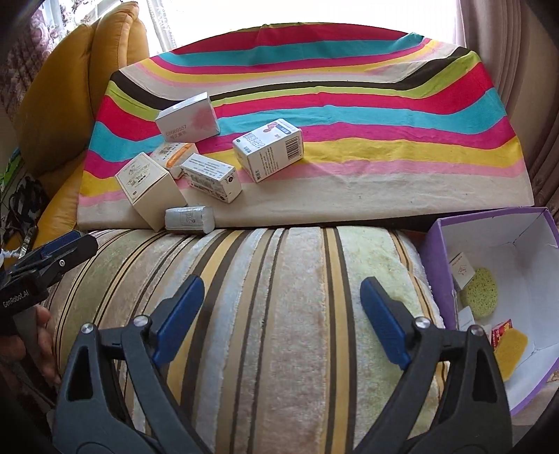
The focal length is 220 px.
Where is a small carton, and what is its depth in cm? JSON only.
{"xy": [462, 269], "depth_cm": 19.9}
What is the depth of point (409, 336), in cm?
6.3
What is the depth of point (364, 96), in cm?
34.6
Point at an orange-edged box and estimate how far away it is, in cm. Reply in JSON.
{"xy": [176, 155], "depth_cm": 24.6}
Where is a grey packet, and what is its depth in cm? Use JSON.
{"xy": [190, 219], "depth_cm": 18.4}
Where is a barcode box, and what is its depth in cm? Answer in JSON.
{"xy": [211, 178], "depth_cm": 20.0}
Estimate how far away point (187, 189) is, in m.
0.245
